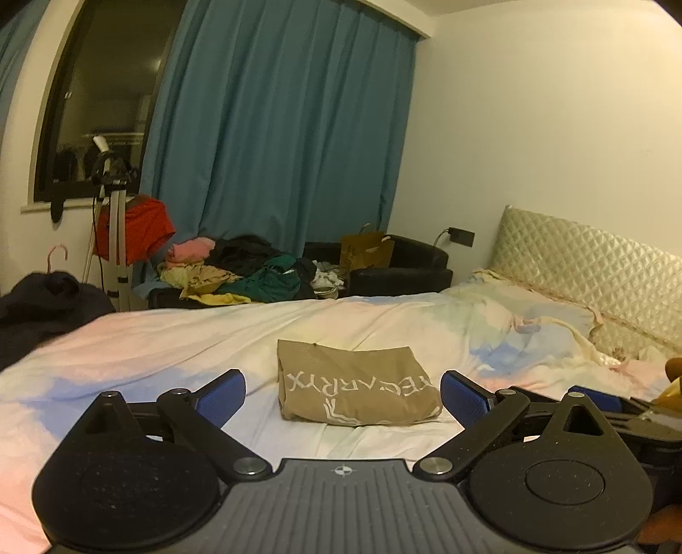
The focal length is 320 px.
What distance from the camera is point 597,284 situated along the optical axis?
1.110 meters

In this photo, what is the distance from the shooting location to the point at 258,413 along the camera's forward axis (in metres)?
0.512

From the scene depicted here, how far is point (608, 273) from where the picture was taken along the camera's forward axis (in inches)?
41.83

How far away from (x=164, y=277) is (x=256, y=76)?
116.5 centimetres

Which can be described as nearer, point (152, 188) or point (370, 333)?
point (370, 333)

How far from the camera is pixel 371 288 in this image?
1.464 metres

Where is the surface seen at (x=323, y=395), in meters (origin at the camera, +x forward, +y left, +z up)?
(0.542, 0.037, -0.177)

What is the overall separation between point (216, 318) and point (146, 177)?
101.2 cm

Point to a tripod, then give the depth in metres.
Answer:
(113, 239), 0.934 metres

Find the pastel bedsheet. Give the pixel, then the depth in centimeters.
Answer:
(171, 337), 64.6 centimeters

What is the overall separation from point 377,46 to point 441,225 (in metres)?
1.313

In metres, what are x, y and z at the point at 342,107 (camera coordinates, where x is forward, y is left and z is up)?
(1.718, 0.015, 1.155)

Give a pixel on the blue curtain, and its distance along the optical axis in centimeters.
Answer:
(277, 128), 156.8 centimeters

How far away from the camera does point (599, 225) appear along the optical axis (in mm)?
1119

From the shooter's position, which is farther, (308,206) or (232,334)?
(308,206)

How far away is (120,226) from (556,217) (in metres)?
1.974

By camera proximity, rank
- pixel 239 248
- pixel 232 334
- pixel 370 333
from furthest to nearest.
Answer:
pixel 239 248
pixel 370 333
pixel 232 334

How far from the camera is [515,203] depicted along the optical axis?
1.479 metres

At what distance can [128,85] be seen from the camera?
46.01 inches

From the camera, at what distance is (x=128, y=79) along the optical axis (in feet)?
3.789

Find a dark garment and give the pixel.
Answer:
(47, 311)
